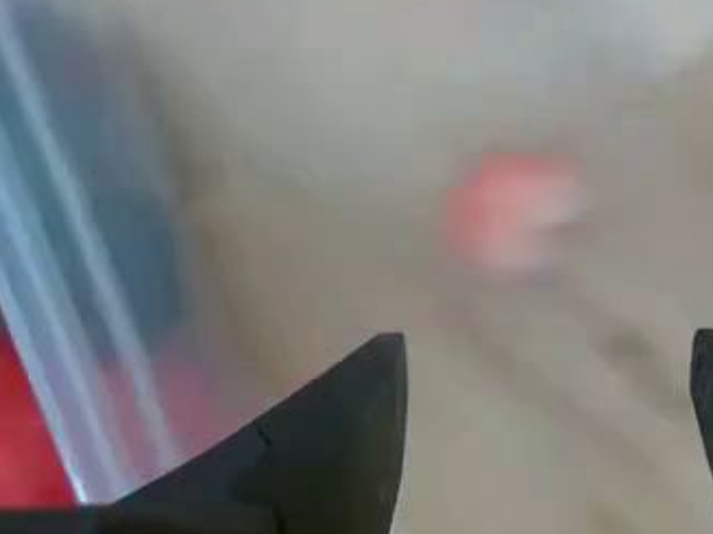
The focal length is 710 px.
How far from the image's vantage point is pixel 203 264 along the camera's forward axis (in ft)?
0.637

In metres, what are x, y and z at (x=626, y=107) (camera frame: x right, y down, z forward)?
(0.065, -0.039, 0.162)

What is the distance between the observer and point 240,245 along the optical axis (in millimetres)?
191

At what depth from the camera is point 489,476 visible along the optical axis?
187 mm

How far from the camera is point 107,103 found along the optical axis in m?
0.192

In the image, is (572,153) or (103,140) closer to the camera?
(572,153)

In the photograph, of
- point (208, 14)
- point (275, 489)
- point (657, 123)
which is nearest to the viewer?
point (275, 489)

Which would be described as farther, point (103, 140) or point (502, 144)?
point (103, 140)

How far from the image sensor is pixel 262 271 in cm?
19.1

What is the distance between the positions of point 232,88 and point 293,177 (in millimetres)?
27

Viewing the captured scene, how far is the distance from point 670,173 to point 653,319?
3.7 cm

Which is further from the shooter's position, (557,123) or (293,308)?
(293,308)

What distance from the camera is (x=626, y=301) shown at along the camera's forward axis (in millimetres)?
170

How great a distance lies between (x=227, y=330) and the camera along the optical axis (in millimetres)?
196

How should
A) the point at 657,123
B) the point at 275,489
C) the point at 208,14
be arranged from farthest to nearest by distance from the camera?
1. the point at 208,14
2. the point at 657,123
3. the point at 275,489

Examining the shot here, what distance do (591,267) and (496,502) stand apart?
6.8cm

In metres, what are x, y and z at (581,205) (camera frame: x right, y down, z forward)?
(0.055, -0.015, 0.168)

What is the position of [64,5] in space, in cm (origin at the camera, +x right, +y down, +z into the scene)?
(-7.2, -6.6, 18.9)

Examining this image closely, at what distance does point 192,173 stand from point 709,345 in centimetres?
13.7

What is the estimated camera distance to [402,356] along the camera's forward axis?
0.100 metres

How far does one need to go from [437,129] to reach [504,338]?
5.6cm

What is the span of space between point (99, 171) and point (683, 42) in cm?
14.9

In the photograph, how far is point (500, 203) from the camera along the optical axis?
5.96 inches
